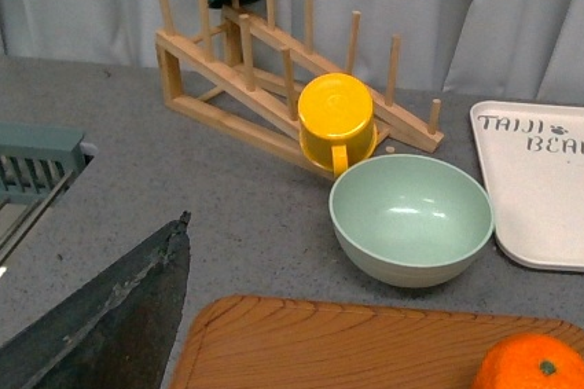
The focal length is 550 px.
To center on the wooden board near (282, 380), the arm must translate left.
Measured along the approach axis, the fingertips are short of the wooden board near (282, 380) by 16cm.
